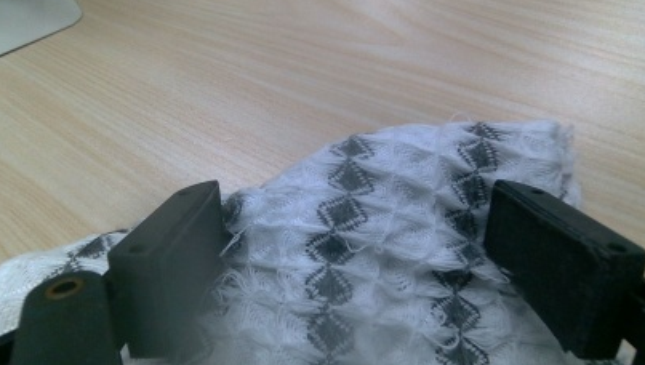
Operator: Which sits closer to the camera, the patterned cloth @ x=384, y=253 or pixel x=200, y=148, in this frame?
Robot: The patterned cloth @ x=384, y=253
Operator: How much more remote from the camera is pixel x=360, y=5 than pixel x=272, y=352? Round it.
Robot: About 4 inches
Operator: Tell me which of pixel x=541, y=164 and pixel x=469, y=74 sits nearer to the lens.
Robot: Pixel x=541, y=164
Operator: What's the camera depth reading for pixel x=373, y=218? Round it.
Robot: About 3 inches
